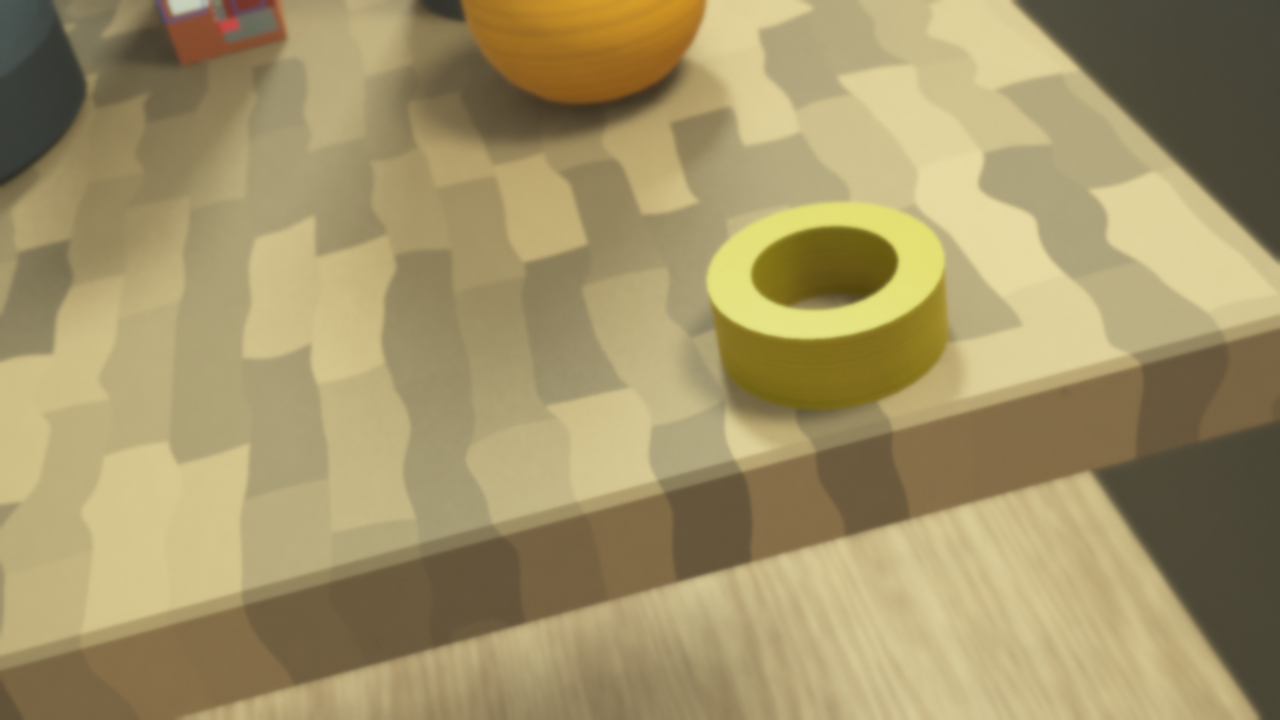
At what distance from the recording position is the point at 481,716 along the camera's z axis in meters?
1.254

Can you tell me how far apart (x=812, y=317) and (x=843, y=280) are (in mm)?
37

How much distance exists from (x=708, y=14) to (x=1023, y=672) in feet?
2.738

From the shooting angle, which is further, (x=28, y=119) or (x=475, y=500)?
(x=28, y=119)

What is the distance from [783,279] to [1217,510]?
2.786 feet

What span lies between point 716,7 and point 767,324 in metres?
0.199

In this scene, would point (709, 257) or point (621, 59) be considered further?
point (621, 59)

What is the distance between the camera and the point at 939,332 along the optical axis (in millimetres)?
330

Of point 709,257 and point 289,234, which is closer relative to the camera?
point 709,257

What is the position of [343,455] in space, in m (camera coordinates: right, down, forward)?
(-0.065, 0.021, 0.342)

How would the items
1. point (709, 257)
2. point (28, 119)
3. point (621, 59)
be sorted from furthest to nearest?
point (28, 119), point (621, 59), point (709, 257)

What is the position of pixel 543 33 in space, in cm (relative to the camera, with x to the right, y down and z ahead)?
(-2.6, -8.8, 41.6)

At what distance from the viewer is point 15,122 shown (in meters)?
0.473

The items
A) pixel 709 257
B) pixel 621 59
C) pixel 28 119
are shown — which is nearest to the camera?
pixel 709 257

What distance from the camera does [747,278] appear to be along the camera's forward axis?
336 millimetres

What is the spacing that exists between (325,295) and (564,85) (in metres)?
0.090

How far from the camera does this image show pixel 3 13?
0.497 m

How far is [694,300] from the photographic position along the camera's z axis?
0.366 metres

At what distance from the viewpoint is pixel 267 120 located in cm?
48.3

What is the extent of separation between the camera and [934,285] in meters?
0.323

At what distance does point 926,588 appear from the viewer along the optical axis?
50.42 inches

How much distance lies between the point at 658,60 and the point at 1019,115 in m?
0.099

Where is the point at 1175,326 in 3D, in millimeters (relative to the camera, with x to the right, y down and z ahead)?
(113, -7, 329)
